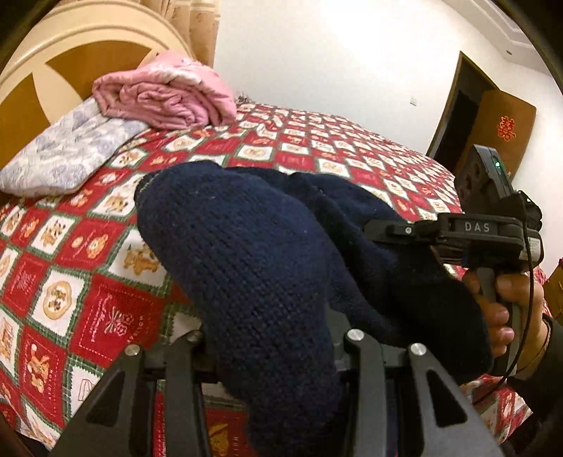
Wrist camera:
How far back from the lens is the bunched navy knitted sweater at (246,253)? [inches]

2.9 inches

How far back from the lens is the spot at pixel (195,96)? [inches]

20.1 inches

How far back from the lens is the spot at pixel (399,165)? [inches]

29.3 inches

How far back from the lens is the spot at pixel (190,283)? [inches]

3.0 inches

How far back from the lens is the spot at pixel (293,365)? [inches]

2.4 inches

